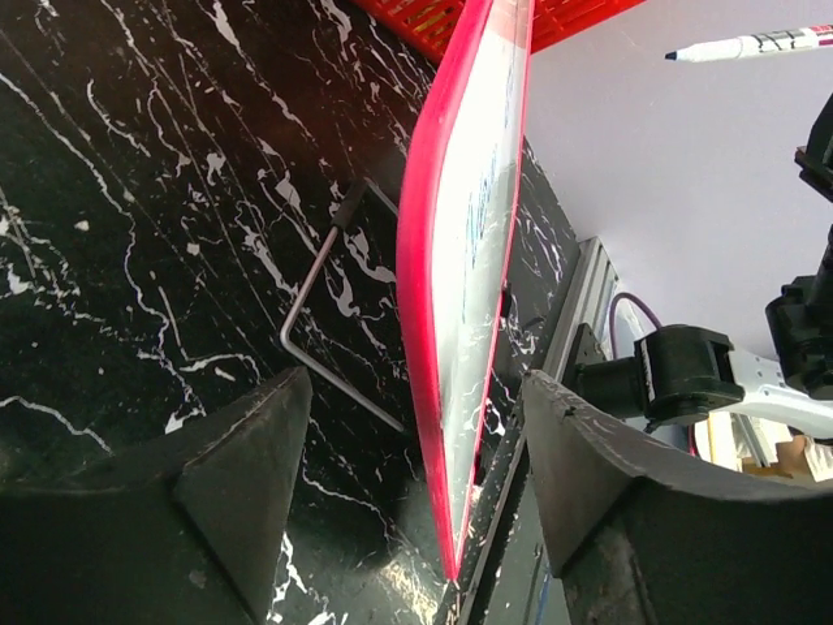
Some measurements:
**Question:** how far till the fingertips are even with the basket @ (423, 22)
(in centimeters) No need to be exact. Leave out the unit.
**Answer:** 42

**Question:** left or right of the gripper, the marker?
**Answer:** right

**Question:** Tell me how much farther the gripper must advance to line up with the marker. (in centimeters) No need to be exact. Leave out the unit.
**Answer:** 17

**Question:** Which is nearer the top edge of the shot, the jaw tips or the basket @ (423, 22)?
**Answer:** the basket @ (423, 22)

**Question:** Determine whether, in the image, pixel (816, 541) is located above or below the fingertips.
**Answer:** below

